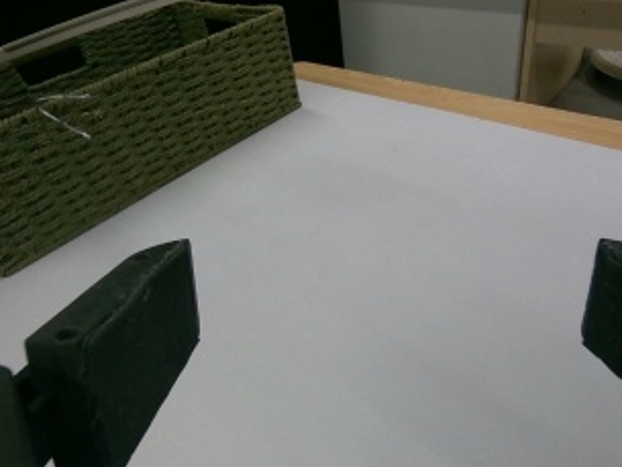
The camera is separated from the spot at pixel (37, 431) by 2.5 inches.
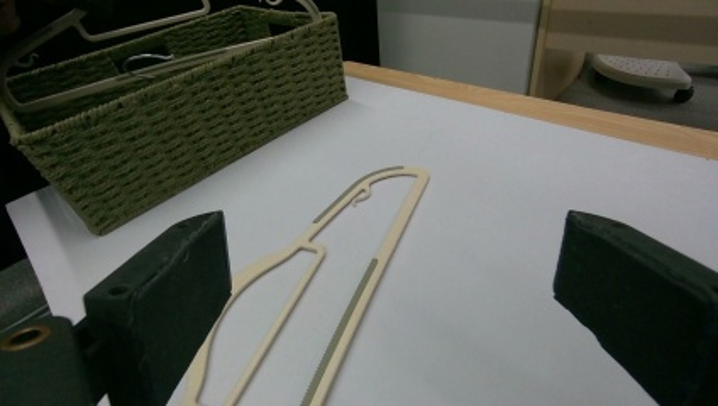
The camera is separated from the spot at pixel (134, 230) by 15.2 inches.
